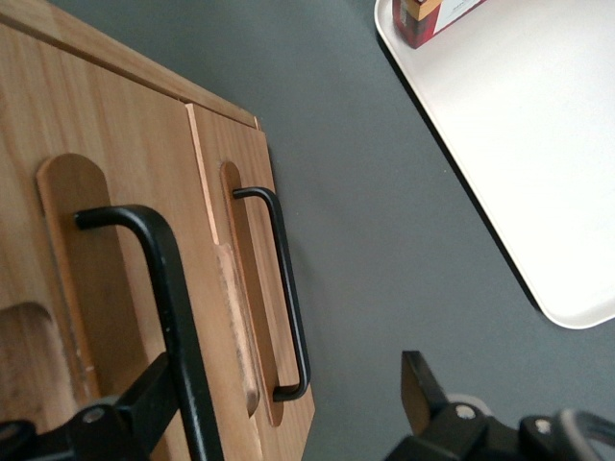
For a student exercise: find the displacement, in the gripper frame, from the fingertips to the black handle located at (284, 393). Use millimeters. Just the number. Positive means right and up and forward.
[-12, -91, 124]
